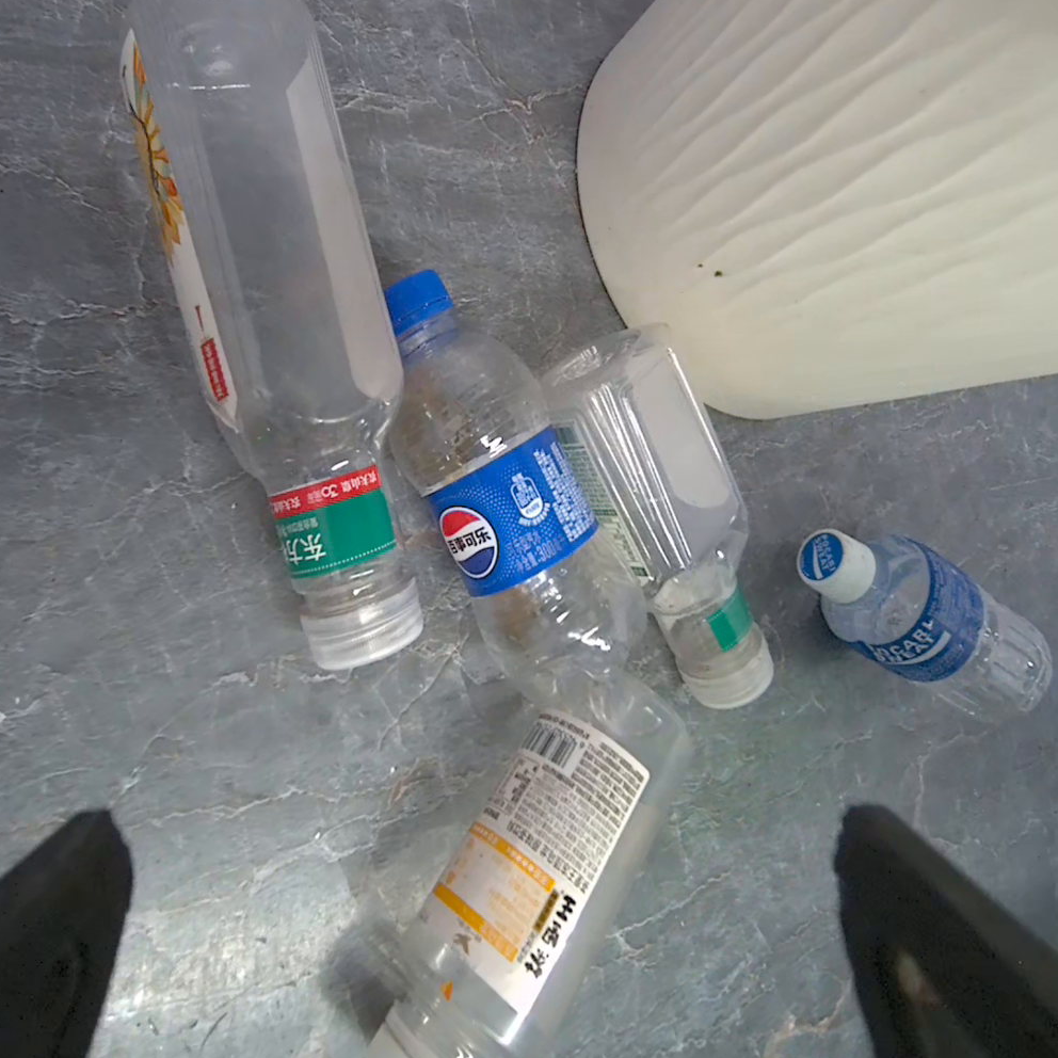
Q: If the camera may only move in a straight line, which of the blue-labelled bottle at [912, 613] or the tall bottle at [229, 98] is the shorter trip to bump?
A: the tall bottle
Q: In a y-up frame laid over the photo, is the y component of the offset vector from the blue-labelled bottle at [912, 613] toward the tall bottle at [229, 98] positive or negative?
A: positive
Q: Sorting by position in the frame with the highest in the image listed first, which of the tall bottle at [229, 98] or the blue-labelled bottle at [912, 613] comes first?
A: the tall bottle
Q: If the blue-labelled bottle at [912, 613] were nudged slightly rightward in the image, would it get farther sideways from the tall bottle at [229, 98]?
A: yes
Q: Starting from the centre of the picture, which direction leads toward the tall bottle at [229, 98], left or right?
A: left
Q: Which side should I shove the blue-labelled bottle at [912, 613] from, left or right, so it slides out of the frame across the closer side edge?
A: left
